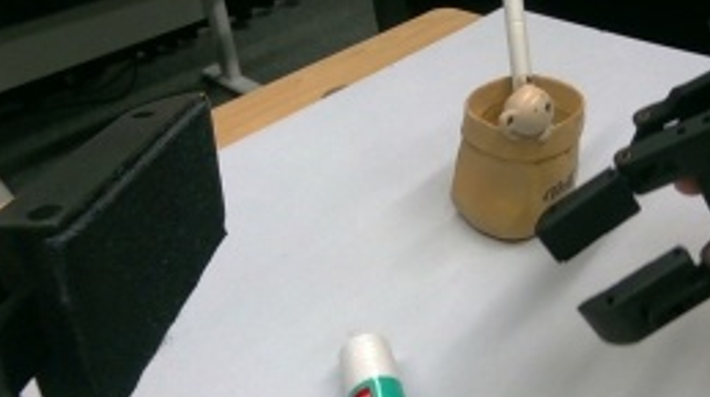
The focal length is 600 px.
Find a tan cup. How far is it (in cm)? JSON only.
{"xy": [513, 171], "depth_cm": 34.4}
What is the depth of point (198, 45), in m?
2.357
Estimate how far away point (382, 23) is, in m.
1.717
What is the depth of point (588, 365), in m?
0.294
